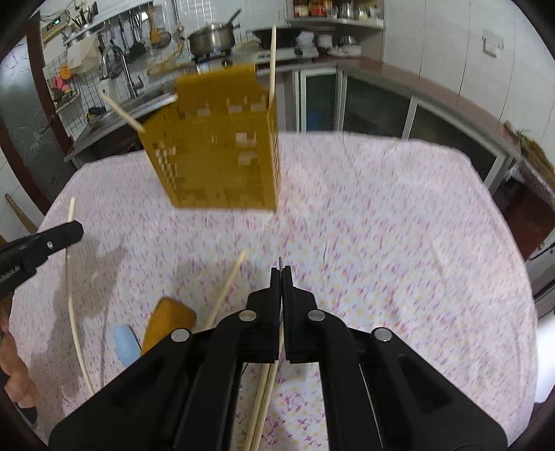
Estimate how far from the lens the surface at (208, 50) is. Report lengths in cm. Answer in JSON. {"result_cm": 78}
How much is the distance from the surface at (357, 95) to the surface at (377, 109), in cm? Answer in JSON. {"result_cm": 16}
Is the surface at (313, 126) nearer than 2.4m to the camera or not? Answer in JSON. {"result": true}
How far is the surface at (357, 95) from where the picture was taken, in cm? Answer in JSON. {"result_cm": 104}
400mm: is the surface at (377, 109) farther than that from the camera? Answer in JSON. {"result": true}
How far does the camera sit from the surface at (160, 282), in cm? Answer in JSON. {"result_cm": 21}
